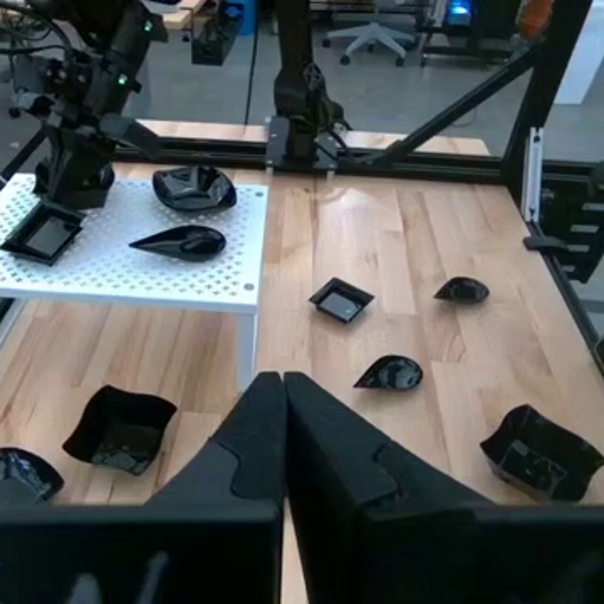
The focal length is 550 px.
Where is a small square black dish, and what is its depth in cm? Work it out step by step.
Position in the image: (341, 301)
Edges: (321, 290), (360, 310)
Span in the image = sqrt((360 - 321)^2 + (310 - 290)^2) = 44 px
True span ≈ 5.6 cm
Distance from the camera = focal length * true span / span in the image = 550 * 5.6 / 44 = 70.0 cm
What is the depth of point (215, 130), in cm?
106.4
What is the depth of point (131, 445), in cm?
51.7
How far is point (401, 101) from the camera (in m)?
3.21
